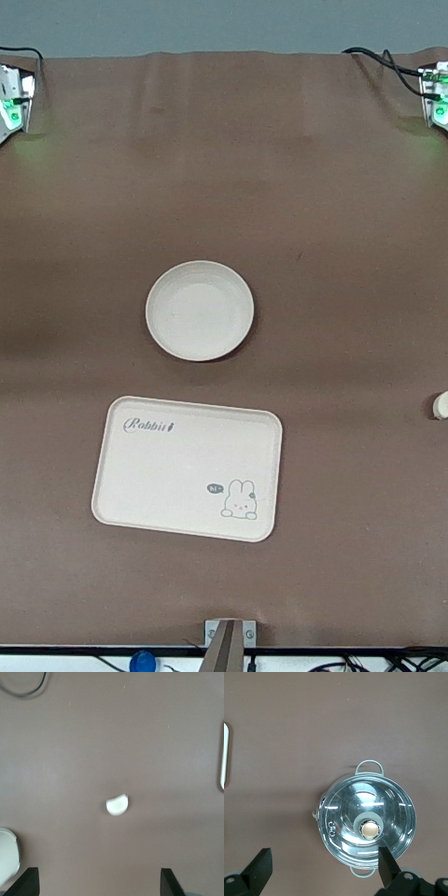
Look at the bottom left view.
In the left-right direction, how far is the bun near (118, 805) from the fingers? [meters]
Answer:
Estimate: 0.025 meters to the right.
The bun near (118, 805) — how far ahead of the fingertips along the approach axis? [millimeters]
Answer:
I'd say 403 millimeters.
